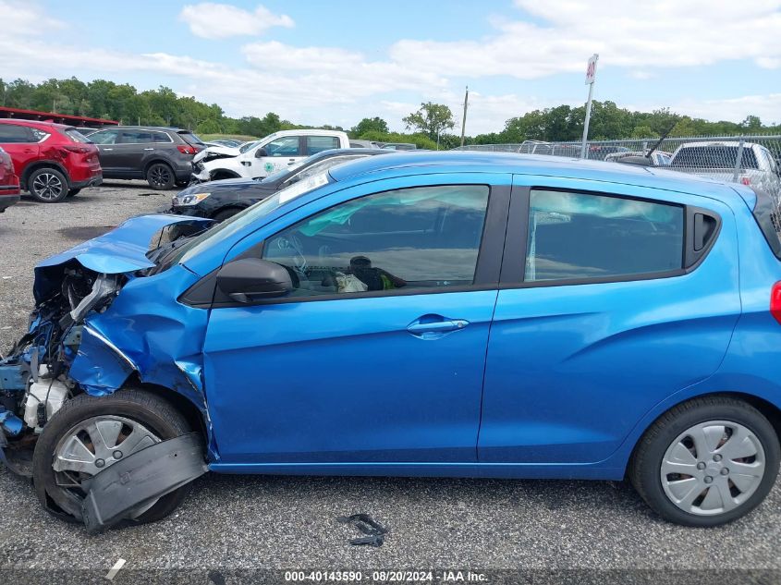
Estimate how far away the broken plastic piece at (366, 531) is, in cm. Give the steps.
Edges: (338, 518), (382, 544)
Actual size ≈ 23.2 cm
Size in pixels = √((382 − 338)² + (544 − 518)²) = 51 px
Focal length ≈ 620 px
Depth = focal length × actual size / size in pixels = 620 × 23.2 / 51 = 282.0 cm
